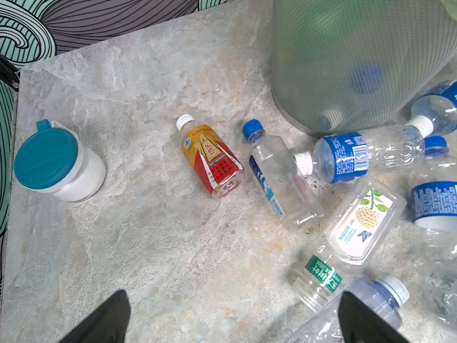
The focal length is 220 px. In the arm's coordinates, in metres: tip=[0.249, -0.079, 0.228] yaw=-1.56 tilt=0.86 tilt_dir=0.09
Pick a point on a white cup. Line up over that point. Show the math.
White cup: at (58, 165)
Going straight down, the gripper lands at: (247, 281)
Gap right in the picture: about -0.244 m
Gap up in the picture: about 0.136 m
Picture right, in the arm's axes = (cos(yaw), sin(yaw)) = (cos(-1.56), sin(-1.56)) = (0.011, -1.000)
Picture up, in the arm's axes = (-sin(yaw), cos(yaw)) = (1.000, 0.011)
Move = gap right * picture right + gap up * picture up = -0.244 * (0.011, -1.000) + 0.136 * (1.000, 0.011) = (0.133, 0.245) m
New position = tip + move = (0.249, -0.079) + (0.133, 0.245) = (0.382, 0.166) m
Distance to move = sqrt(0.133^2 + 0.245^2) = 0.279 m
Lined up before the move (within 0.02 m)? 0.279 >= 0.02, so no
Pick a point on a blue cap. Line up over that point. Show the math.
Blue cap: at (253, 128)
Going straight down, the gripper lands at: (247, 281)
Gap right in the picture: about 0.017 m
Gap up in the picture: about 0.197 m
Picture right, in the arm's axes = (cos(yaw), sin(yaw)) = (cos(-1.56), sin(-1.56)) = (0.011, -1.000)
Picture up, in the arm's axes = (-sin(yaw), cos(yaw)) = (1.000, 0.011)
Move = gap right * picture right + gap up * picture up = 0.017 * (0.011, -1.000) + 0.197 * (1.000, 0.011) = (0.197, -0.015) m
New position = tip + move = (0.249, -0.079) + (0.197, -0.015) = (0.446, -0.094) m
Distance to move = sqrt(0.197^2 + (-0.015)^2) = 0.198 m
Lined up before the move (within 0.02 m)? 0.198 >= 0.02, so no
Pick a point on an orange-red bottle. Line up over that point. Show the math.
Orange-red bottle: at (212, 157)
Going straight down, the gripper lands at: (247, 281)
Gap right in the picture: about -0.041 m
Gap up in the picture: about 0.145 m
Picture right, in the arm's axes = (cos(yaw), sin(yaw)) = (cos(-1.56), sin(-1.56)) = (0.011, -1.000)
Picture up, in the arm's axes = (-sin(yaw), cos(yaw)) = (1.000, 0.011)
Move = gap right * picture right + gap up * picture up = -0.041 * (0.011, -1.000) + 0.145 * (1.000, 0.011) = (0.145, 0.043) m
New position = tip + move = (0.249, -0.079) + (0.145, 0.043) = (0.394, -0.036) m
Distance to move = sqrt(0.145^2 + 0.043^2) = 0.151 m
Lined up before the move (within 0.02 m)? 0.151 >= 0.02, so no
